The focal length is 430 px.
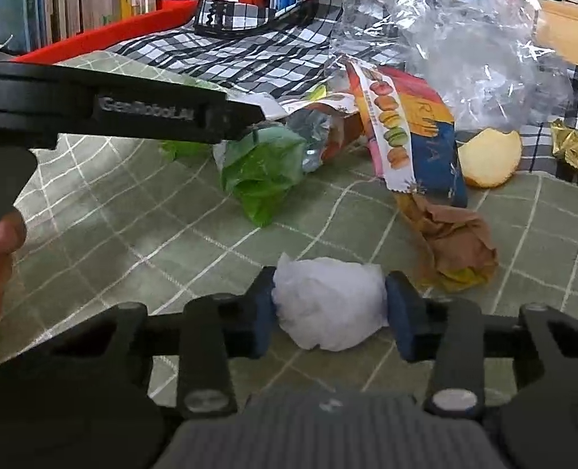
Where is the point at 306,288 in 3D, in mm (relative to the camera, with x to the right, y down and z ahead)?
(5, 16, 126)

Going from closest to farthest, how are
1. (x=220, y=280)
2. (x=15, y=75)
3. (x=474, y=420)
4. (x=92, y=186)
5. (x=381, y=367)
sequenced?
(x=474, y=420) → (x=15, y=75) → (x=381, y=367) → (x=220, y=280) → (x=92, y=186)

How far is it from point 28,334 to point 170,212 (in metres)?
0.101

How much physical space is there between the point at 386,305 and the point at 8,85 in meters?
0.130

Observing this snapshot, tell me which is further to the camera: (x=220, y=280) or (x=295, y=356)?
(x=220, y=280)

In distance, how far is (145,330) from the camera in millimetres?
87

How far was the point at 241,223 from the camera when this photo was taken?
0.707 feet

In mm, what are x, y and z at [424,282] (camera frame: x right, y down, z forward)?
(58, 22, 176)

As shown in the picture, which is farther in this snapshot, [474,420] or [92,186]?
[92,186]

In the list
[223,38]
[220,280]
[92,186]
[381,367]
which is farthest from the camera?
[223,38]

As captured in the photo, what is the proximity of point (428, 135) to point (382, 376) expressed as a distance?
0.387ft

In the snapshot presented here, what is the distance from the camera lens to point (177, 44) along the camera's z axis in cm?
47.0

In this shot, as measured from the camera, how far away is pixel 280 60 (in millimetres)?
414

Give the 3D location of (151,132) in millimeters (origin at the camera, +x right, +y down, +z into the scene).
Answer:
(-45, -32, 132)

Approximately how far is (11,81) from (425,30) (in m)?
0.227

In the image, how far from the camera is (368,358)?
0.153m

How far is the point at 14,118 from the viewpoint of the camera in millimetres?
103

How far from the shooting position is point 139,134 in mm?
129

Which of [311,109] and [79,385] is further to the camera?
[311,109]

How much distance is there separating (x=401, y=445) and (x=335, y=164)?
0.637 ft

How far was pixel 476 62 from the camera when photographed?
0.753 feet

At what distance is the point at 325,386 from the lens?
0.146 m

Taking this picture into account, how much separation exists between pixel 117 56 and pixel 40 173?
0.229m
